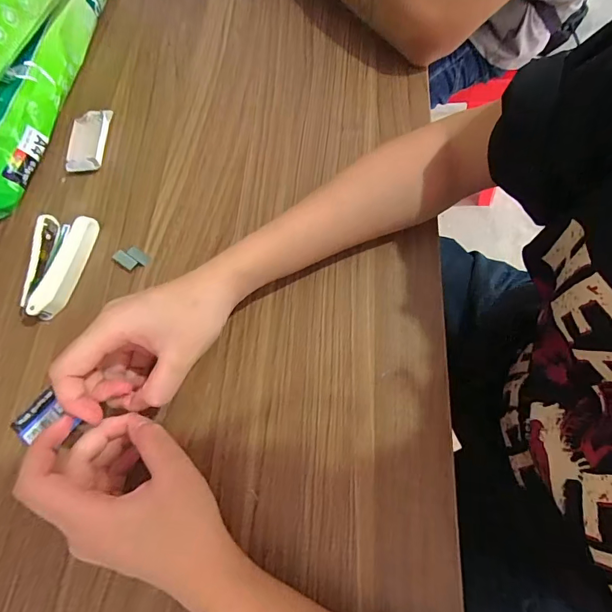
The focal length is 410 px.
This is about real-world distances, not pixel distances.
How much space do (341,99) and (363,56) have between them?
63 mm

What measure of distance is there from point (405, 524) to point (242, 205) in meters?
0.296

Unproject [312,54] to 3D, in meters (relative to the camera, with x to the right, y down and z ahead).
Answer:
(0.010, -0.288, 0.440)

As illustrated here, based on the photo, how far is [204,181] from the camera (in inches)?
16.04

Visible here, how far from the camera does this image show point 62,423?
0.287m

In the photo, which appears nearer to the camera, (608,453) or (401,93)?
(608,453)

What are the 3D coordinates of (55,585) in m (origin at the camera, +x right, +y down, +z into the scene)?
(-0.164, 0.185, 0.330)

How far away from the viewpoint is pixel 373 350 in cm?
33.6

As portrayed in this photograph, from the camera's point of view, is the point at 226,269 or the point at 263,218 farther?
the point at 263,218

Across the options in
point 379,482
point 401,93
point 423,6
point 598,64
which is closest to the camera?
point 598,64

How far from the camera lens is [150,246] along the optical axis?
15.50 inches

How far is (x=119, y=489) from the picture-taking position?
0.328 m

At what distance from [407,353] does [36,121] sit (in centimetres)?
42.6

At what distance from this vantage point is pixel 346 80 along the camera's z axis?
0.419 meters

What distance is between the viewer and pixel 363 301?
1.146 feet

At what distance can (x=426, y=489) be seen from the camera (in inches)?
11.78

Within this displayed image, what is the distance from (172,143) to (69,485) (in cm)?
30.9

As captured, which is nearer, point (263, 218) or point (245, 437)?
point (245, 437)

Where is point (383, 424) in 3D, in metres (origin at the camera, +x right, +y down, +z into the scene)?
(0.061, 0.087, 0.318)

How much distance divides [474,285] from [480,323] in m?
0.062

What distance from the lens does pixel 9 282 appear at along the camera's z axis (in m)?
0.406

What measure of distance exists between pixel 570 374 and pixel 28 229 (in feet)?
1.606

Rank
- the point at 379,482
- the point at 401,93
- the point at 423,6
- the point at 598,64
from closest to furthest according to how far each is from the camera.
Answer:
the point at 598,64 < the point at 379,482 < the point at 423,6 < the point at 401,93
